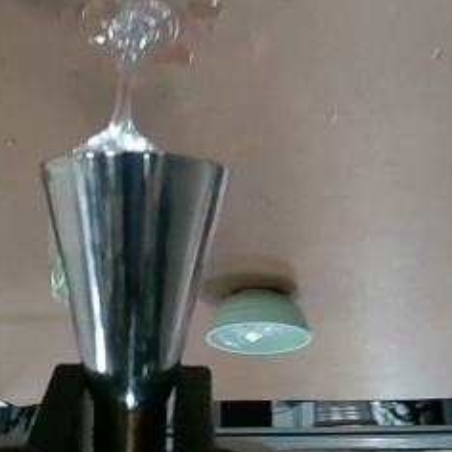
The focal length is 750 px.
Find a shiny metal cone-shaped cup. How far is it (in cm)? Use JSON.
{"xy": [135, 215], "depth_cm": 14.5}
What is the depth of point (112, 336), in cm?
14.7
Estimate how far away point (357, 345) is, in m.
1.18
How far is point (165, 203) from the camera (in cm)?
14.6
